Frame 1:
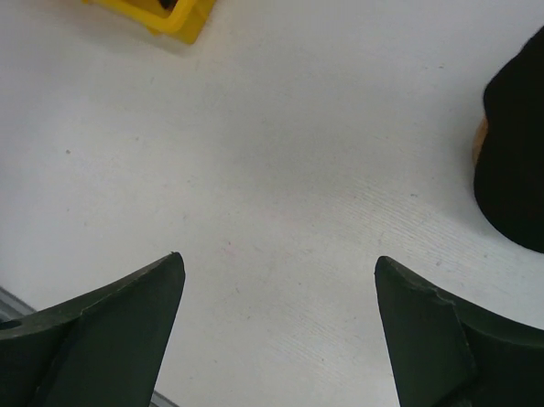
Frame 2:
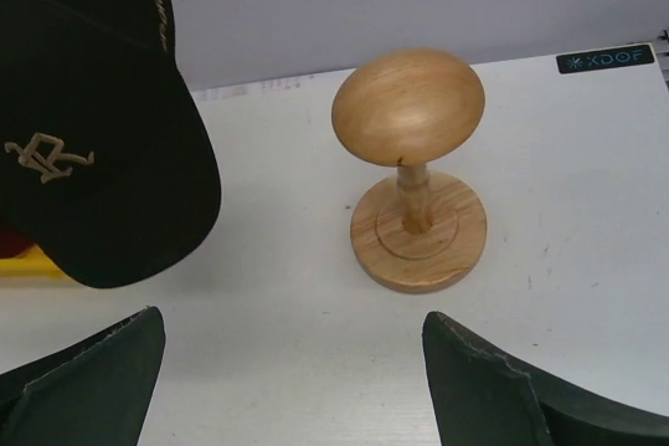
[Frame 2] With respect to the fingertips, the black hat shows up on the left side of the frame.
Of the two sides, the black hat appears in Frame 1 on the right.
